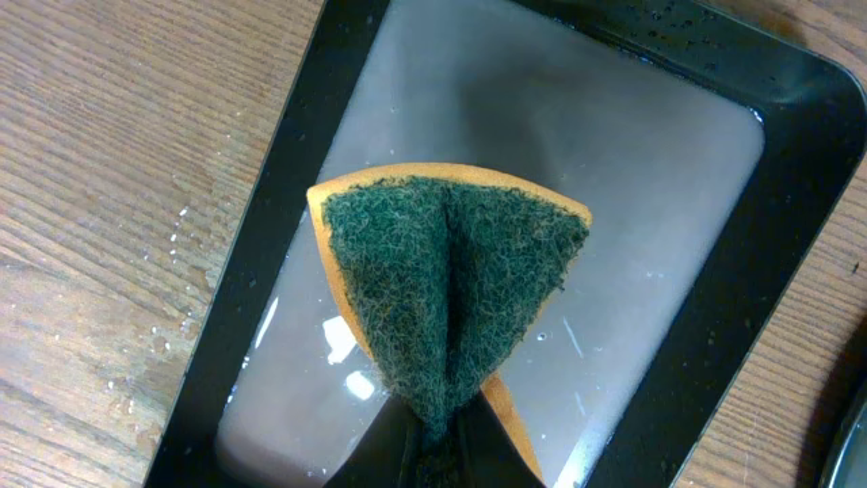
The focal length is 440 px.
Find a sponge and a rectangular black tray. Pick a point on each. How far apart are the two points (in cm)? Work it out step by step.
Sponge: at (450, 239), depth ≈ 8.2 cm
Rectangular black tray: at (799, 90), depth ≈ 15.6 cm
Difference across the image ≈ 13.9 cm
Depth difference = 15.6 − 8.2 = 7.4 cm
Distance = √(difference across the image² + depth difference²) = √(13.9² + 7.4²) = 15.7 cm
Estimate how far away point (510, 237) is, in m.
0.08
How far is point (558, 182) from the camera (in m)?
0.19
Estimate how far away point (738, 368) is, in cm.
15.5
